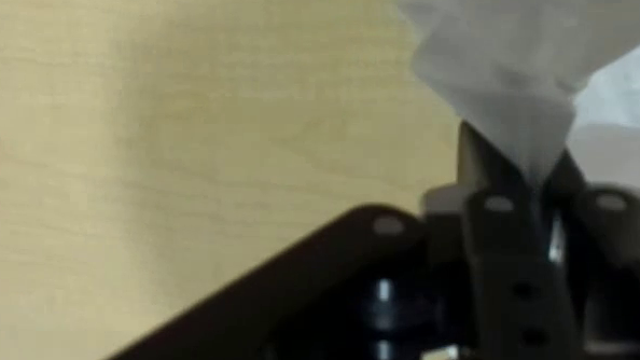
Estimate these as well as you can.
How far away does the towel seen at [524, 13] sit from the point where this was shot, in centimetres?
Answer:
~15.5 cm
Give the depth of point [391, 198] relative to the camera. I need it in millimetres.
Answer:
~362 mm
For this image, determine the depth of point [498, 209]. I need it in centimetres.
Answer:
~12.5 cm
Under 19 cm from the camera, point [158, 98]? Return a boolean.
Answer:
false
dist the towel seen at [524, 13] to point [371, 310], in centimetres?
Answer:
~7.1 cm
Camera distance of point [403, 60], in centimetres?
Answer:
~33.1 cm
